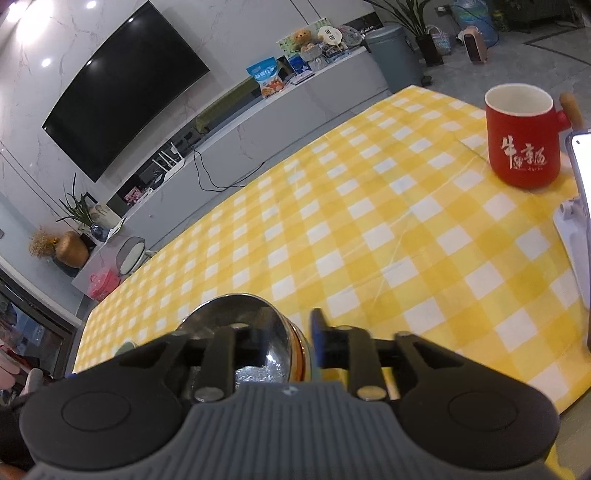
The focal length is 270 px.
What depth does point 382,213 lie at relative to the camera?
0.306 metres

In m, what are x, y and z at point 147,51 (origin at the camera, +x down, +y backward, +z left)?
(-1.179, -1.171, 0.859)

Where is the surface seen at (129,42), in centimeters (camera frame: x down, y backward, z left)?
(-124.2, -109.9, 97.1)

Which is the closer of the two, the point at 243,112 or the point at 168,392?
the point at 168,392

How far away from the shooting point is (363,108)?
141.5 centimetres

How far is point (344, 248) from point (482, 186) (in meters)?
0.172

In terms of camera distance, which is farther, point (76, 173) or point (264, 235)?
point (76, 173)

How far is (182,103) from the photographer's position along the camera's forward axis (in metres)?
1.516

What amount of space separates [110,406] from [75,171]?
2295 millimetres

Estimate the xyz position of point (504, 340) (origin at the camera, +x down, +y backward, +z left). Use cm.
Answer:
(6.8, -15.2, -15.9)

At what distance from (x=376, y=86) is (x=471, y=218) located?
1.542m

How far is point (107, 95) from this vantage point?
4.164 ft

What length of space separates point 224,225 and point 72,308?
8.535 feet

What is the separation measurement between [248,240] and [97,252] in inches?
80.58

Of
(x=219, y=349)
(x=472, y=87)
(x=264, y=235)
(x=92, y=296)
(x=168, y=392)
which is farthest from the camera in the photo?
(x=92, y=296)

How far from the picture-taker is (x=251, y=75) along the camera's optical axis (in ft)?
4.907

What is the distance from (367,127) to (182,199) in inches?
59.49

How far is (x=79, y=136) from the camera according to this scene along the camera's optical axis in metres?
1.378

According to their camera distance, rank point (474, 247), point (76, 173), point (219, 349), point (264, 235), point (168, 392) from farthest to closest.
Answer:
point (76, 173), point (264, 235), point (474, 247), point (219, 349), point (168, 392)

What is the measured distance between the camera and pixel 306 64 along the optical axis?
144.8cm

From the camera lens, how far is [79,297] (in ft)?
7.045

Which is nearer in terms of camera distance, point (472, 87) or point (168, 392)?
point (168, 392)

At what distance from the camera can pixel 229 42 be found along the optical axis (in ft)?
4.325
